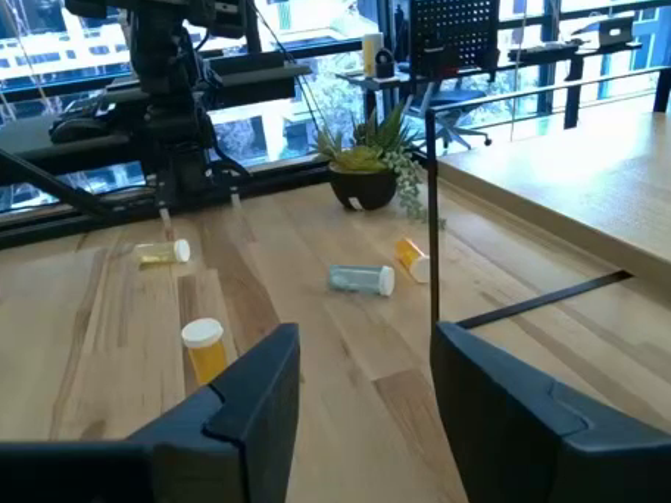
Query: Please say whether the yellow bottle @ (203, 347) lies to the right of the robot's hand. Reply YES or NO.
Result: NO
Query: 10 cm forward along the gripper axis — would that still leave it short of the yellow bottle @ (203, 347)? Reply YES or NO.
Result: YES
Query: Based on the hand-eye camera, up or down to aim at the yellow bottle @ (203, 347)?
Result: down
